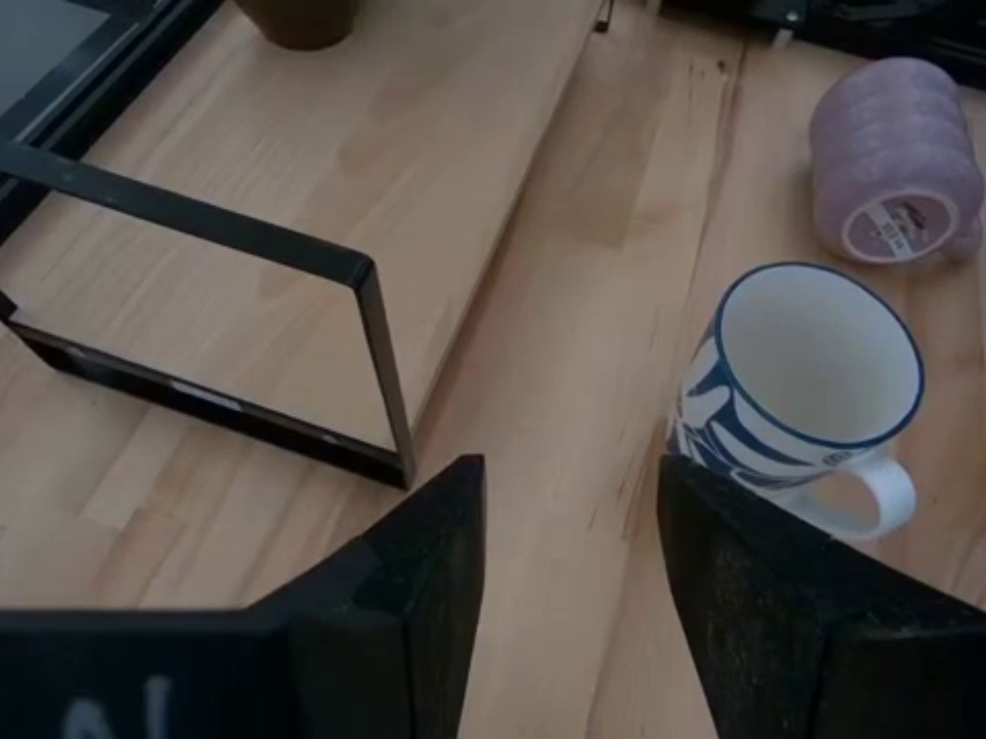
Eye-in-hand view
Centring the white blue-patterned mug horizontally in the photo means moving it to the left.
best vertical move in the frame to get away from the black-framed rack @ 118,193: down
Which way the black-framed rack @ 118,193 moves to reach the handle, left or right in the image: right.
In image terms, the vertical direction the black-framed rack @ 118,193 must move to reach the handle is down.
Sliding the black-framed rack @ 118,193 over to the white blue-patterned mug would move it in the image in this vertical direction: down.
